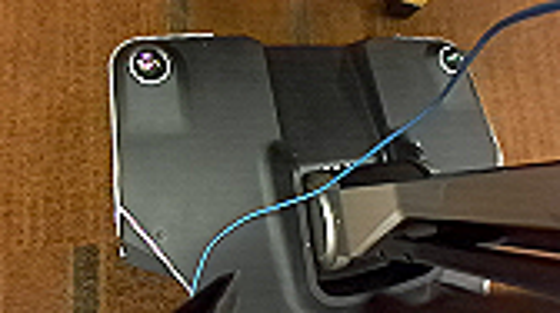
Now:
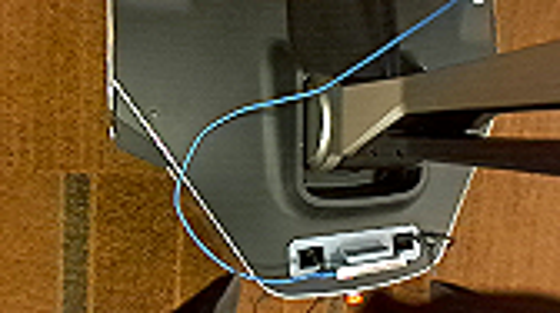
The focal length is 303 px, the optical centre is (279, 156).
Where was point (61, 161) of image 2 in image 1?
[71, 234]
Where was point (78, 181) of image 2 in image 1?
[87, 252]
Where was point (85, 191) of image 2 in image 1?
[94, 262]
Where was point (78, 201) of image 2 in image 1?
[87, 274]
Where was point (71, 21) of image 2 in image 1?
[79, 101]
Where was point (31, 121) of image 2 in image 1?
[41, 198]
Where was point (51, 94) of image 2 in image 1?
[60, 170]
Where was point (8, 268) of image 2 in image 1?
out of view
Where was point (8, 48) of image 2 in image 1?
[21, 131]
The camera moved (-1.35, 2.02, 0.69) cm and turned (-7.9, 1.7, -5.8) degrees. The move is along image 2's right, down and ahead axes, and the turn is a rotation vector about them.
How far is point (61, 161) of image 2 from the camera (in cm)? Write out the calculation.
Same point in image 1: (71, 234)
Lens distortion: small
Corrected for the turn = (71, 234) rotated by (7.9, -1.7, 5.8) degrees = (57, 170)
Disparity in y = 170 − 161 = 9 px, too small to triangulate
Depth by eye ≈ 60.8 cm
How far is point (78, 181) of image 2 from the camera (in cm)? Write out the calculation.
Same point in image 1: (87, 252)
Lens distortion: small
Corrected for the turn = (87, 252) rotated by (7.9, -1.7, 5.8) degrees = (73, 189)
Disparity in y = 189 − 181 = 8 px, too small to triangulate
Depth by eye ≈ 61.9 cm
